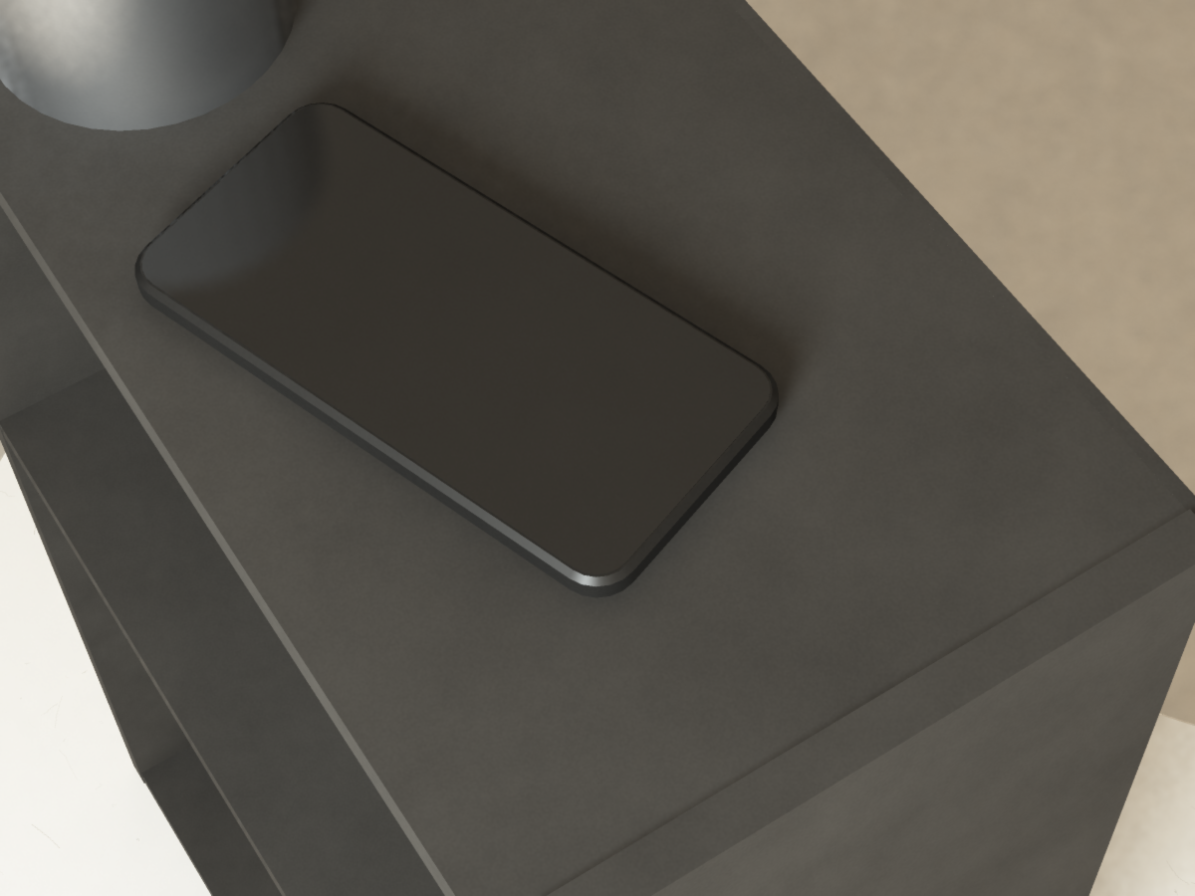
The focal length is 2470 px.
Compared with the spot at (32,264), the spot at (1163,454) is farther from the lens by 151.6 centimetres.
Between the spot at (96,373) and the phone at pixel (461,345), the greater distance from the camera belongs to the spot at (96,373).
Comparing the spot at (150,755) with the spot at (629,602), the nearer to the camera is the spot at (629,602).
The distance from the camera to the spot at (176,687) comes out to 89.0 centimetres.
